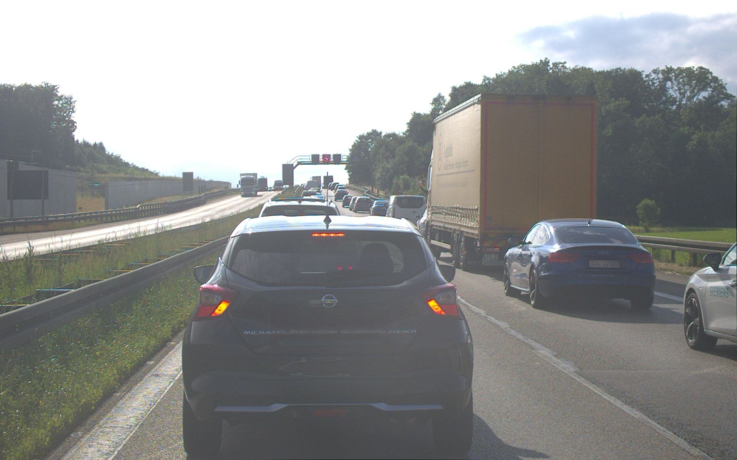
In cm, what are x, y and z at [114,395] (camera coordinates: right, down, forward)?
(-199, 134, 1040)

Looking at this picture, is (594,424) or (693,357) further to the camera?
(693,357)

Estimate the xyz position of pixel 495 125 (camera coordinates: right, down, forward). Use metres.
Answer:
(2.76, -2.12, 28.03)

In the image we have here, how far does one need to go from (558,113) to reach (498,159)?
1636mm

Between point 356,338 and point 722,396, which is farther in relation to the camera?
point 722,396

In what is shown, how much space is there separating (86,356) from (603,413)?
167 inches

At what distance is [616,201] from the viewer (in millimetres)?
28022

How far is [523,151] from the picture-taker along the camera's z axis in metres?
28.4

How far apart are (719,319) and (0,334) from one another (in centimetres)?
786

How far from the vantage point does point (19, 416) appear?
8.17m

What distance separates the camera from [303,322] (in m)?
7.43

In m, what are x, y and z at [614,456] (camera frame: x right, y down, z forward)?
(1.56, 1.44, 8.25)

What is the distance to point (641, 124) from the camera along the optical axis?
2837 centimetres

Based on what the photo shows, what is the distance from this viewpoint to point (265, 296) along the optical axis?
299 inches

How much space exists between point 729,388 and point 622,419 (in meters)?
2.15

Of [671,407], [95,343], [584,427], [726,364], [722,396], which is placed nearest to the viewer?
[584,427]

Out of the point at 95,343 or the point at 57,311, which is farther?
the point at 95,343

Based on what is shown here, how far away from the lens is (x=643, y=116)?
28541 mm

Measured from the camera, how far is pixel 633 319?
727 inches

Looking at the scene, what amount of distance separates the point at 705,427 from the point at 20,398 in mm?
4747

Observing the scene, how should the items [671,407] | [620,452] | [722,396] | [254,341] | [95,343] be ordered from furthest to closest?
[95,343]
[722,396]
[671,407]
[620,452]
[254,341]

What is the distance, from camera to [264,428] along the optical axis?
7963 mm

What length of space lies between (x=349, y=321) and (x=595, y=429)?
8.37 feet
